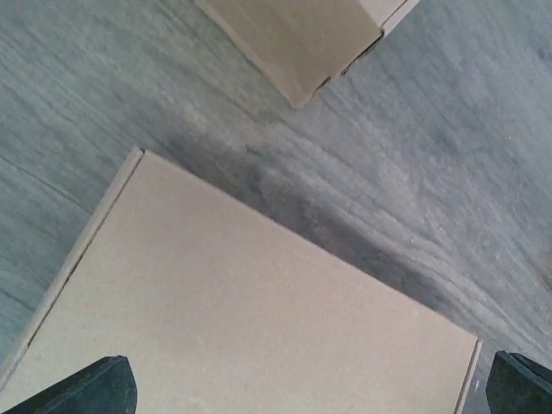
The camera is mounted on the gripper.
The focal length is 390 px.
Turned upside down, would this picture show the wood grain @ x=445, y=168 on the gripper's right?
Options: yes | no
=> no
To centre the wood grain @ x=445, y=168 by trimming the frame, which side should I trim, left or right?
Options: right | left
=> left
